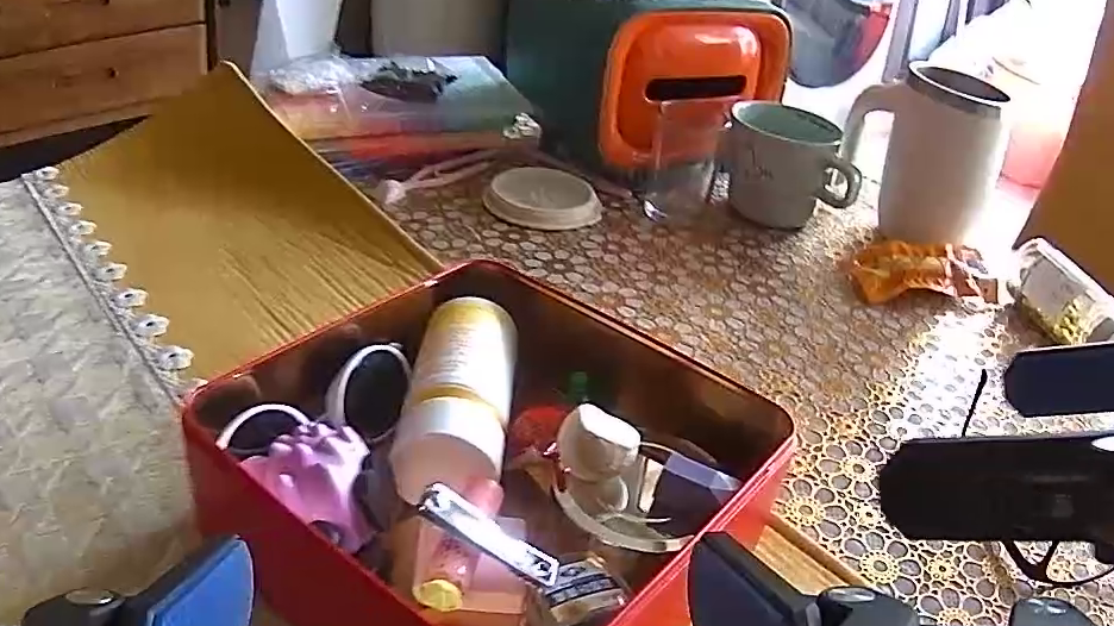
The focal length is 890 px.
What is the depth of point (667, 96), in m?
0.642
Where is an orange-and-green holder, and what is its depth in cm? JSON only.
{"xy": [655, 79], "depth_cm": 62.6}
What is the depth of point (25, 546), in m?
0.342
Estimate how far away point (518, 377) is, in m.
0.450
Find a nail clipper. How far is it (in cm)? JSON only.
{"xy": [488, 543], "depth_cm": 31.7}
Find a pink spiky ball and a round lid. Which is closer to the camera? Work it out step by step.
Pink spiky ball: pixel (315, 483), depth ≈ 31.8 cm
Round lid: pixel (542, 198), depth ≈ 63.3 cm
Comparison: 31.8 < 63.3
Closer: pink spiky ball
